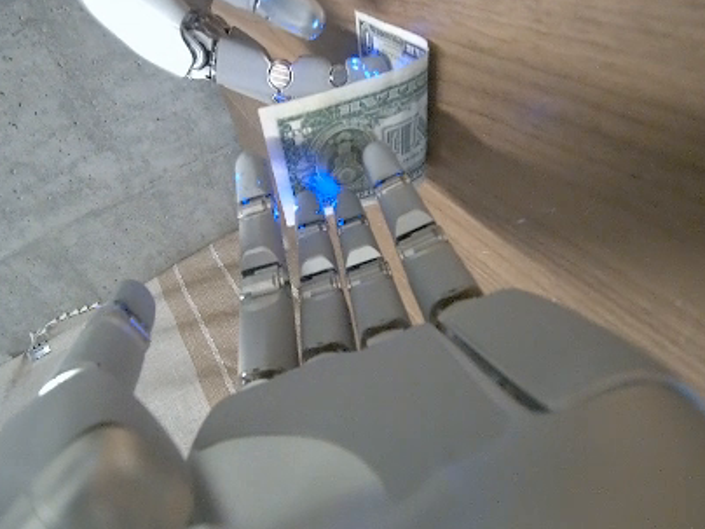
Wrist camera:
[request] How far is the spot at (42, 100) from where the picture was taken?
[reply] The depth is 64.5cm.
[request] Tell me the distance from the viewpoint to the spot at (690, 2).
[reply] 9.6cm or so.
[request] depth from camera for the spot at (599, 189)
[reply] About 13.8cm from the camera.
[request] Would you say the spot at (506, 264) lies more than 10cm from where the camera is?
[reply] Yes
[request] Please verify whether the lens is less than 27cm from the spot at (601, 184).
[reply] Yes
